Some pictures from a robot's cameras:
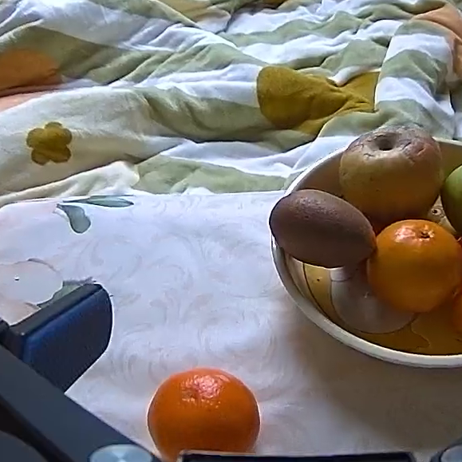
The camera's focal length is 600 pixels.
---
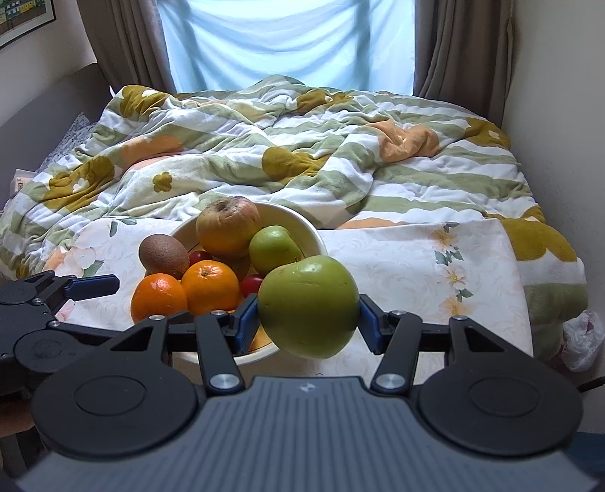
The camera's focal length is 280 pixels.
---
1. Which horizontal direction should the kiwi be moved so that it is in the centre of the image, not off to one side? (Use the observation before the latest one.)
left
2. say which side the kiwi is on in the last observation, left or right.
left
